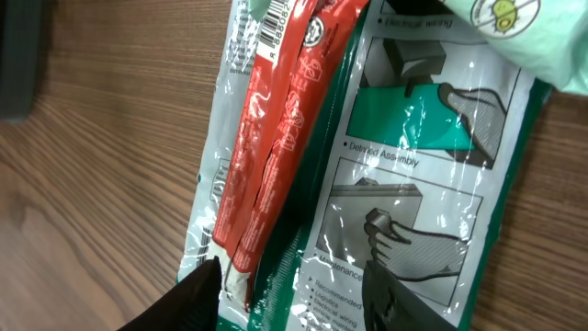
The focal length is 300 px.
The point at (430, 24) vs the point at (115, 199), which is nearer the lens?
The point at (430, 24) is nearer.

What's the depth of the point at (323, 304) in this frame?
I'd estimate 4.8in.

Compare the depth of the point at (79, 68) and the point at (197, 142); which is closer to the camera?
The point at (197, 142), by the look of it.

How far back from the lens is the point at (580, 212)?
Roughly 3.6in from the viewpoint.

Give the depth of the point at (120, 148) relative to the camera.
It's about 8.7in away.

